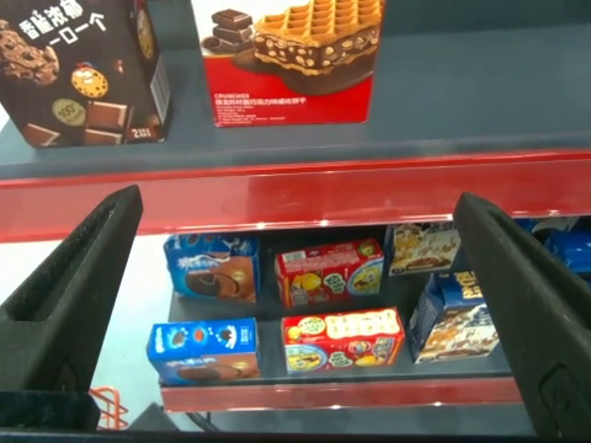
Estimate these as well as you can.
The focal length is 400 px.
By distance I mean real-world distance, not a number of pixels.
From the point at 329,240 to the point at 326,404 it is 20 cm.
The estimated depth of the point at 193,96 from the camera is 25 cm.
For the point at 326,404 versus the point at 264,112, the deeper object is the point at 326,404.
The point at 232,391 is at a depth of 47 cm.
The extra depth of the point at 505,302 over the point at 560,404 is 2 cm.
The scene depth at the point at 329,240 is 53 cm.
